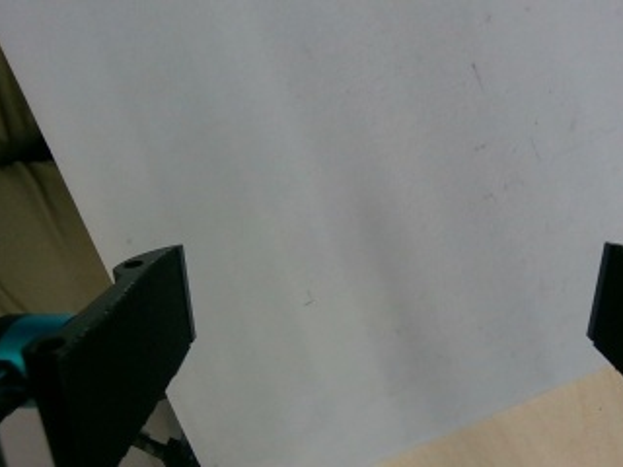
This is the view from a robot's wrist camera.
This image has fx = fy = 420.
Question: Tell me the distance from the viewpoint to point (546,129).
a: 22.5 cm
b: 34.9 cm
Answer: a

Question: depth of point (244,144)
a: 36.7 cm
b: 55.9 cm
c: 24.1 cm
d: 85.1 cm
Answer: c

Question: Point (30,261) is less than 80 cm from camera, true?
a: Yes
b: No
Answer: a

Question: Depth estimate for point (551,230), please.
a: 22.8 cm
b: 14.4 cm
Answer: a

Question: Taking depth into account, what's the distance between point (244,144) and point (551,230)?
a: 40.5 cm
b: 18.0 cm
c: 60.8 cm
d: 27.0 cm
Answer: b

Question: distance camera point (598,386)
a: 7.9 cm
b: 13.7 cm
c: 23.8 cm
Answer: c

